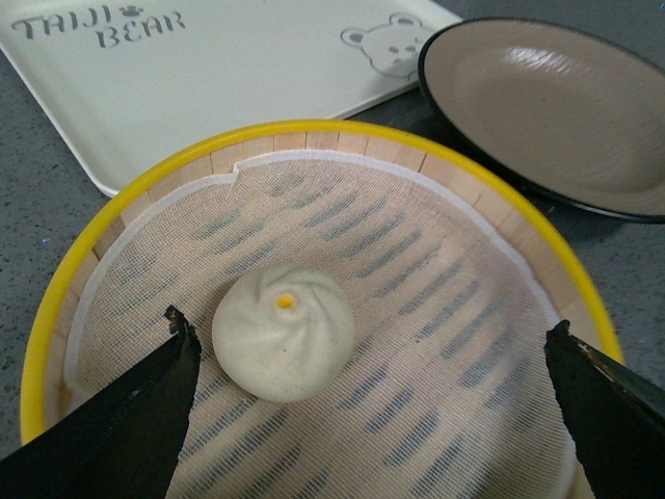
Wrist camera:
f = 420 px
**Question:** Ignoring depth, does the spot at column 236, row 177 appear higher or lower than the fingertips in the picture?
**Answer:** higher

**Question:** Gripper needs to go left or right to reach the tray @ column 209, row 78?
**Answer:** left

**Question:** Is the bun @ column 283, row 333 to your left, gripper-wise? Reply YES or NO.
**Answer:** YES

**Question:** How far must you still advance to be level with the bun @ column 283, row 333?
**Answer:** 4.0 cm

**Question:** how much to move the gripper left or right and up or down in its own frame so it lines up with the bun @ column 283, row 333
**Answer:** 2.7 cm left and 3.1 cm down

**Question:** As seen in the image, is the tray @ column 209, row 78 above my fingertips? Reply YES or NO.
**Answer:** YES

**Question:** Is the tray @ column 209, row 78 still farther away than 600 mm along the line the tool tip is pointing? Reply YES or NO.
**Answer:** NO

